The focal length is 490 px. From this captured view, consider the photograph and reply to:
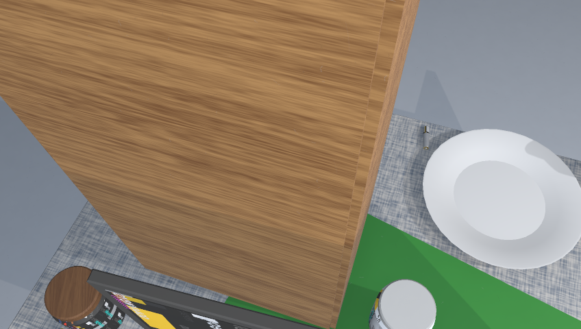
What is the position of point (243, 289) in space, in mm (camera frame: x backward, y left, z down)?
(-673, 64, 171)

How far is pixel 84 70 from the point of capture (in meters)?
0.33

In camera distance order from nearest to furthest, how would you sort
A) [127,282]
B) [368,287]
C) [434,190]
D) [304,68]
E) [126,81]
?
[304,68]
[127,282]
[126,81]
[368,287]
[434,190]

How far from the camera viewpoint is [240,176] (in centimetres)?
38.2

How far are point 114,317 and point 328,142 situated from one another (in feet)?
1.70

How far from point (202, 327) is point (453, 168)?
624mm

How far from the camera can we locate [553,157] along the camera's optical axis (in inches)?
32.21

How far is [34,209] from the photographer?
1.81m

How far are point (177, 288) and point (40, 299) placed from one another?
20.6 centimetres

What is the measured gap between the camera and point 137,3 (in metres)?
0.25

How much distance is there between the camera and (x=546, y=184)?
2.647 ft

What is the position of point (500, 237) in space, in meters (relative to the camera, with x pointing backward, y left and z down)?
(-0.765, -0.327, 0.114)

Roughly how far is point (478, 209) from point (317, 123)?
586mm

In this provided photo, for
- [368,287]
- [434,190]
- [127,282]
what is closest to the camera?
[127,282]

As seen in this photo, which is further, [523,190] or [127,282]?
[523,190]

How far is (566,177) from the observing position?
0.80 meters

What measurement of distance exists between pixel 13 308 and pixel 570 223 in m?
1.64

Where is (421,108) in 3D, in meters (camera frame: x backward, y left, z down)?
(-1.993, -0.529, -0.226)

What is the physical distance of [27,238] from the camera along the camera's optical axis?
174.6 cm

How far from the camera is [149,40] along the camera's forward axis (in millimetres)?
276

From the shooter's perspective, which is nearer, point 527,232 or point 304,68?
point 304,68

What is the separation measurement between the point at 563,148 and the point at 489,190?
1.29m
